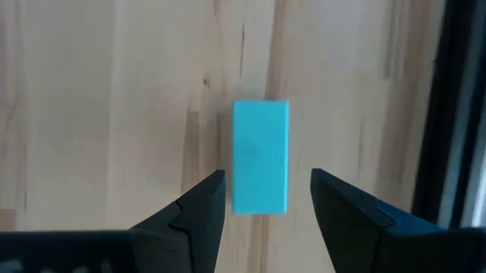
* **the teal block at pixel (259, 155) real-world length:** 6 centimetres.
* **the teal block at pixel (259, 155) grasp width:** 3 centimetres.
